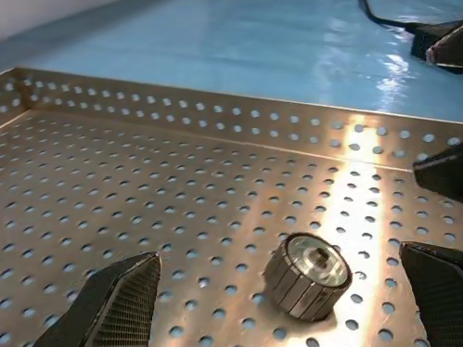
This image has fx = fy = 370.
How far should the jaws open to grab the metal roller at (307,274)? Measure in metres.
0.039 metres.
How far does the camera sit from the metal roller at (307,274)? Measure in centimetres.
17.3 centimetres.
